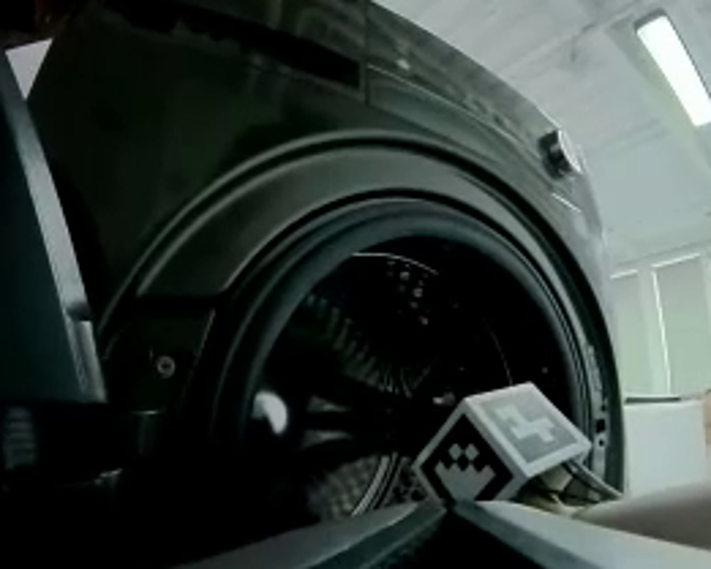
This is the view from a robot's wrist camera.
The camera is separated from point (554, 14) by 6.5 feet.
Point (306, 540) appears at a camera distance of 0.3 feet.
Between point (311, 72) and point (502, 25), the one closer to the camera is point (311, 72).
